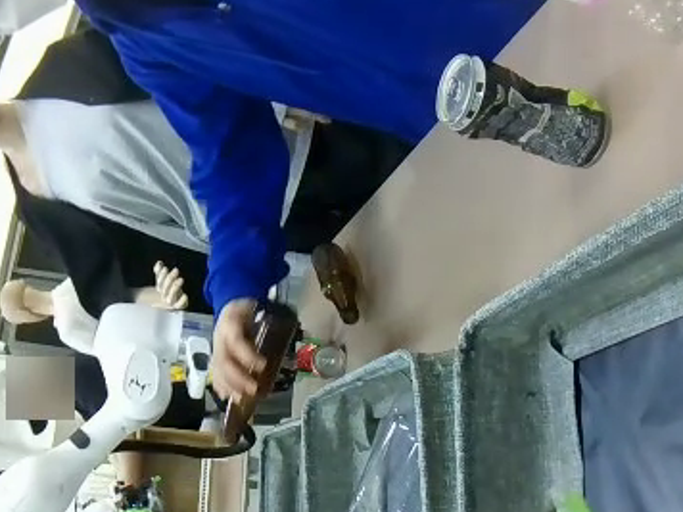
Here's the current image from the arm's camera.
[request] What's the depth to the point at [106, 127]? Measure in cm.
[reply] 115.6 centimeters
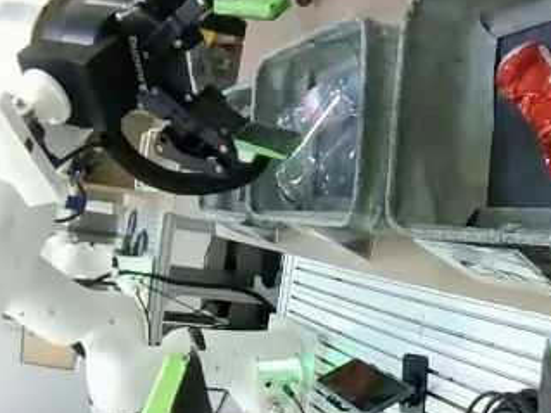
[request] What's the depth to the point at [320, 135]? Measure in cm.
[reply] 80.9 centimeters
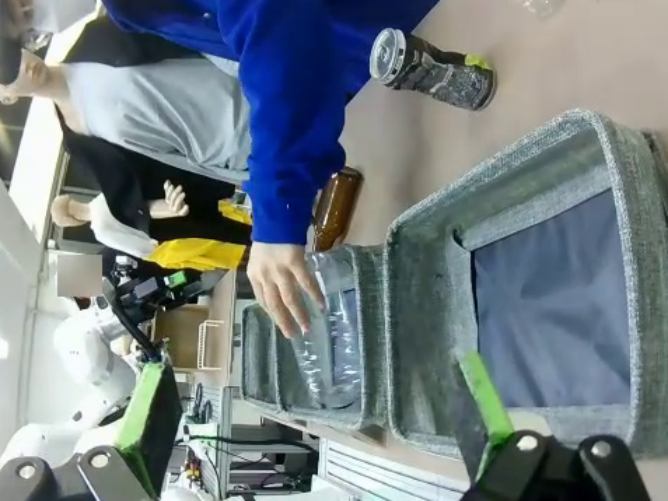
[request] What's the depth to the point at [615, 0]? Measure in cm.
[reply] 35.1 centimeters
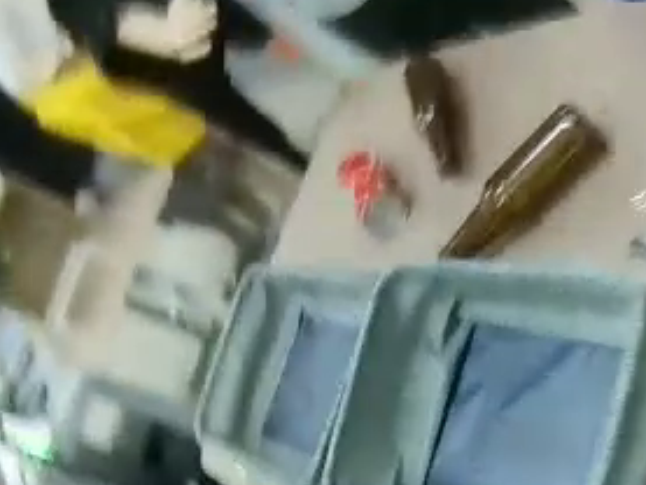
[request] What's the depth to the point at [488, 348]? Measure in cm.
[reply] 73.3 centimeters
